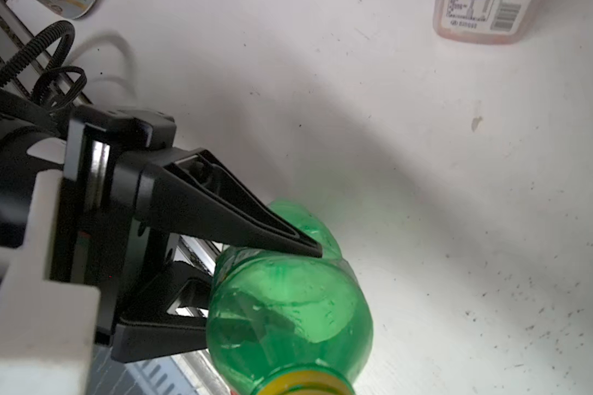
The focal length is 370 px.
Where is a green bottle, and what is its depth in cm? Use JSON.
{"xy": [290, 318], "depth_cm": 12.0}
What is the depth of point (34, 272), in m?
0.090
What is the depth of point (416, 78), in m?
0.294
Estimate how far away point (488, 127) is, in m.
0.279
